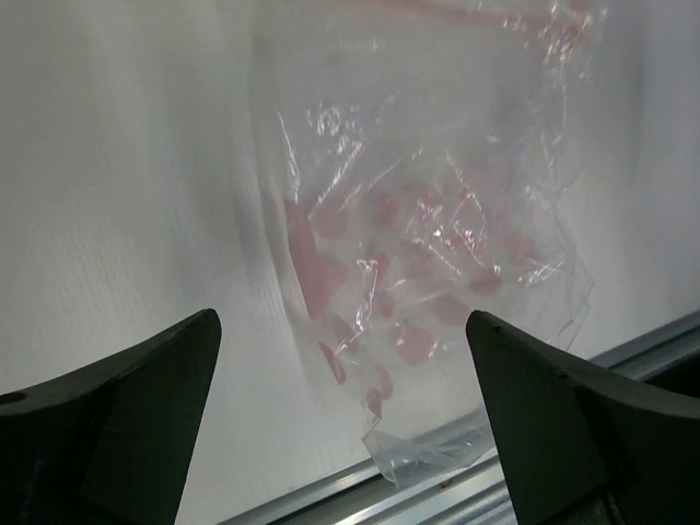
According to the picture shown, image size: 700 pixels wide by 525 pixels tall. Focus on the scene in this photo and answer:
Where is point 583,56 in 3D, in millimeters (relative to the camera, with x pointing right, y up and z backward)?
(179, 162, -325)

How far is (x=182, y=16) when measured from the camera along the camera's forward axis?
22.4 cm

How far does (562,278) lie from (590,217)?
5.7 centimetres

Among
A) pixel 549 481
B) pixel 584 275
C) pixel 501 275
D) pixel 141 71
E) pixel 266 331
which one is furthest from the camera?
pixel 584 275

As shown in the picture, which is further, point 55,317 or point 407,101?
point 407,101

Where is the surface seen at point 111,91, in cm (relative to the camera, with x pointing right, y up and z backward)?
(-12.5, 9.1, -21.9)

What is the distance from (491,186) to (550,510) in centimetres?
25.9

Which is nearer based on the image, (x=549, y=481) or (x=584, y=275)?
(x=549, y=481)

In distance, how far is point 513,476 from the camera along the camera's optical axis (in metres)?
0.111

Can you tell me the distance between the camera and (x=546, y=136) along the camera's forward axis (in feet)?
1.072

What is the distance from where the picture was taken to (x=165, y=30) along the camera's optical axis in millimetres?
222

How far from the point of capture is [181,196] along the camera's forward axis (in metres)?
0.240

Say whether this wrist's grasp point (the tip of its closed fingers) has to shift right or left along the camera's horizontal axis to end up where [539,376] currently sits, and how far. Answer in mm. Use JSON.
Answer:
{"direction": "right", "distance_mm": 44}

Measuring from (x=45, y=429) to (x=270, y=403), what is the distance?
0.232m

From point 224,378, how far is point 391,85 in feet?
0.708

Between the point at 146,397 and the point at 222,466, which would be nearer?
the point at 146,397

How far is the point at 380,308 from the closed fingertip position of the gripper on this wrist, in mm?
155

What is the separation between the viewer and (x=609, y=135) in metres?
0.351

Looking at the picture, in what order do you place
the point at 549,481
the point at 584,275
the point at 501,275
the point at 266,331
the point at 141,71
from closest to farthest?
1. the point at 549,481
2. the point at 141,71
3. the point at 266,331
4. the point at 501,275
5. the point at 584,275

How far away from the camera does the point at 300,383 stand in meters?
0.290

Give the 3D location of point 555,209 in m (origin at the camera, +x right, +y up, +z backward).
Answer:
(0.165, 0.046, -0.344)

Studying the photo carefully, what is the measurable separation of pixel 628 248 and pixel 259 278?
0.334m

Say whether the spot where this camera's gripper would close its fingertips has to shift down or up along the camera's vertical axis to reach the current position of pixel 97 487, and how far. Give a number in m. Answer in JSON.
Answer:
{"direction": "down", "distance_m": 0.021}

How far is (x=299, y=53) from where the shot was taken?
24.9cm

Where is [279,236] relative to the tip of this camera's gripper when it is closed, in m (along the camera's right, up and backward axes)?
(-0.043, 0.038, -0.117)

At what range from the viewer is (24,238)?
0.217m
